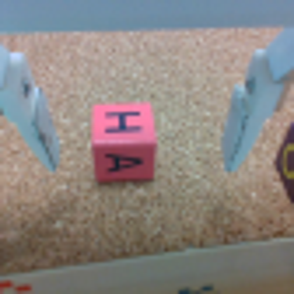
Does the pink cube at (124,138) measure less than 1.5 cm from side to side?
nope
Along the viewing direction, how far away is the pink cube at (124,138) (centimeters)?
20.4
